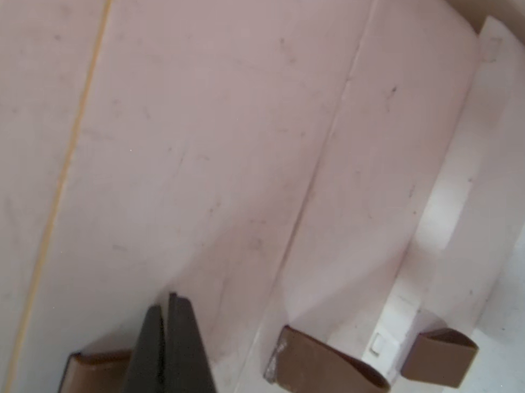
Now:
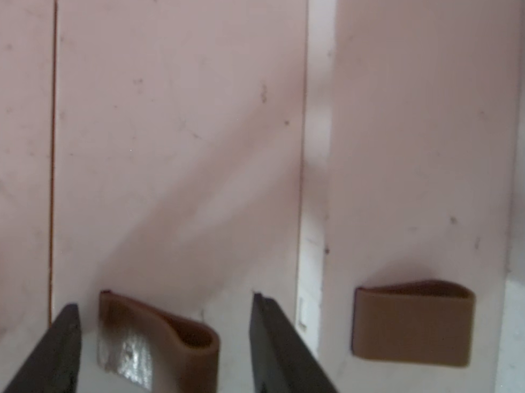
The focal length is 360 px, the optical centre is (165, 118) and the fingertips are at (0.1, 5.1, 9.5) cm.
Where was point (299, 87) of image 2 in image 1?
[429, 187]
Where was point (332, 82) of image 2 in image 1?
[465, 198]
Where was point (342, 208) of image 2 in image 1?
[436, 284]
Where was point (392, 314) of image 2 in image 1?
[433, 352]
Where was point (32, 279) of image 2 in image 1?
[253, 317]
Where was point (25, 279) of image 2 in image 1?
[250, 317]
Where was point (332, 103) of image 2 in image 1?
[459, 212]
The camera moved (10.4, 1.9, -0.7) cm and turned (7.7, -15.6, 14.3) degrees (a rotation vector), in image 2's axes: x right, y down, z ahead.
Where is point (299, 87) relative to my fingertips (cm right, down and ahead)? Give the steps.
In image 1: (429, 187)
Lens distortion: small
With the camera's turn undone = (429, 187) rotated by (-7.7, 15.6, -14.3) degrees = (655, 162)
Parallax in x = 655 - 299 = 356 px
Pixels from centre = 655 - 165 = 490 px
Depth = (focal length × move right - pixels from centre × move ahead) / parallax = (360 × 10.4 - 490 × (-0.7)) / 356 = (3744 - (-343)) / 356 = 4087 / 356 = 11.5 cm
Right of the camera = (x - centre x) × depth / focal length = (299 - 165) × 11.5 / 360 = 4.3 cm
Down from the camera = (y - centre y) × depth / focal length = (87 - 118) × 11.5 / 360 = -1.0 cm
Offset = (right, down, depth) - fingertips = (4.3, -1.0, 11.5) - (0.1, 5.1, 9.5) = (4.2, -6.1, 2.0) cm
Between the fingers? no
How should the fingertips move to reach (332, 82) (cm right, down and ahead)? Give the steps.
In image 1: (465, 198)
Lens distortion: small
With the camera's turn undone = (465, 198) rotated by (-7.7, 15.6, -14.3) degrees = (727, 165)
Parallax in x = 727 - 332 = 395 px
Pixels from centre = 727 - 165 = 562 px
Depth = (focal length × move right - pixels from centre × move ahead) / parallax = (360 × 10.4 - 562 × (-0.7)) / 395 = (3744 - (-393.4)) / 395 = 4137.4 / 395 = 10.5 cm
Right of the camera = (x - centre x) × depth / focal length = (332 - 165) × 10.5 / 360 = 4.9 cm
Down from the camera = (y - centre y) × depth / focal length = (82 - 118) × 10.5 / 360 = -1.1 cm
Offset = (right, down, depth) - fingertips = (4.9, -1.1, 10.5) - (0.1, 5.1, 9.5) = (4.8, -6.2, 1.0) cm
Between the fingers? no
